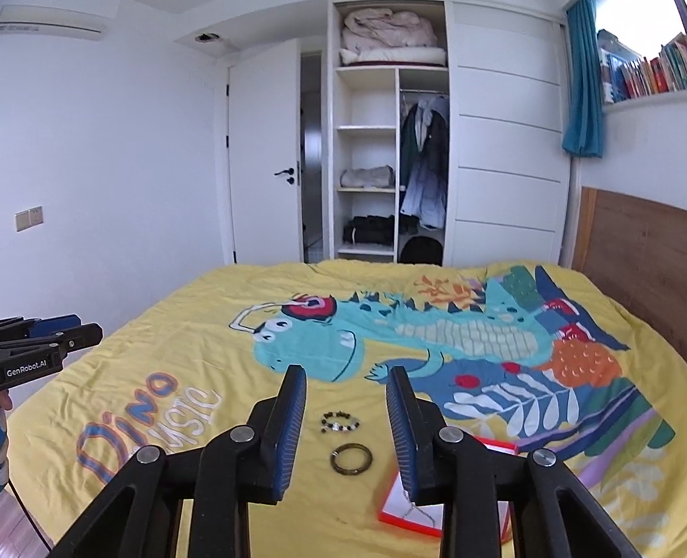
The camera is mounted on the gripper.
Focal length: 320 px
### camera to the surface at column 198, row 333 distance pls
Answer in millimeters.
I'd estimate 942 millimeters.

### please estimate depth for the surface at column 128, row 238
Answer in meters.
Roughly 1.693 meters from the viewpoint.

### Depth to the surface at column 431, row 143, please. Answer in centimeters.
164.3 centimeters, roughly.

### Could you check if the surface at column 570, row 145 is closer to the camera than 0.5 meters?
No.

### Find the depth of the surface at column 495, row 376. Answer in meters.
The camera is 0.706 meters from the surface at column 495, row 376.

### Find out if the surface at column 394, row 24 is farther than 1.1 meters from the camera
Yes.

